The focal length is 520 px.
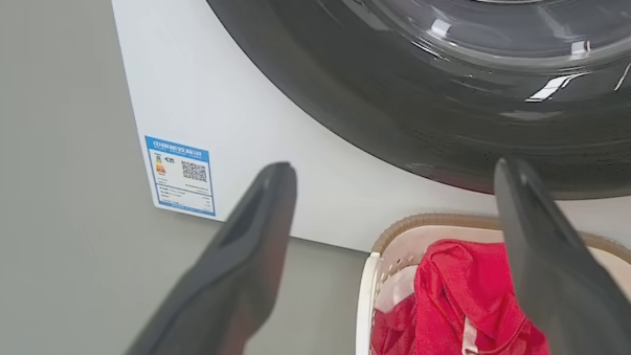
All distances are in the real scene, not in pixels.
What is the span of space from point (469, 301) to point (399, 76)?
19.6 cm

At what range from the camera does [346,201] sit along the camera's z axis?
0.56 meters

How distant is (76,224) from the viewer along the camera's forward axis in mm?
654

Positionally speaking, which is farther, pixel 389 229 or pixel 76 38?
pixel 76 38

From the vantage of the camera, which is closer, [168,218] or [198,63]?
[198,63]

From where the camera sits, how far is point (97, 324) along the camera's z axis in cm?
57.6

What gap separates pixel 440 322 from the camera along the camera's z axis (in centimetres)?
44.9

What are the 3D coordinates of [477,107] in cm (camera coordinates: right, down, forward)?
(12.6, -5.3, 38.2)

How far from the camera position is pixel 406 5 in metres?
0.38

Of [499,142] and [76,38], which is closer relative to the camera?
[499,142]

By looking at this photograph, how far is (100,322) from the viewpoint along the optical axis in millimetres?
578

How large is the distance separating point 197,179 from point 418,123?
28.7 cm

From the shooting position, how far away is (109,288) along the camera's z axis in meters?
0.60

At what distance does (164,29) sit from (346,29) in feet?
0.56

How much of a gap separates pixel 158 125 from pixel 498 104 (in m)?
0.34

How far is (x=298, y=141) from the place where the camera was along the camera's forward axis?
0.51 metres

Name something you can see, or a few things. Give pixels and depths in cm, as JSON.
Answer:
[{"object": "white washing machine", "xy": [184, 43], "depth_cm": 45.6}]

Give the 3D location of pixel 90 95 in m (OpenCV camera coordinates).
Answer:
(-0.333, -0.124, 0.803)
